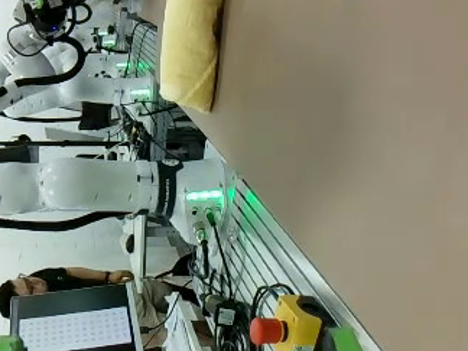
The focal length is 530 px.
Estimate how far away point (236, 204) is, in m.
1.04
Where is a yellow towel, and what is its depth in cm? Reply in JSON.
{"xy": [197, 26], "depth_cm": 67.4}
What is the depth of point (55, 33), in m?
1.18
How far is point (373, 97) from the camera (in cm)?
34.8
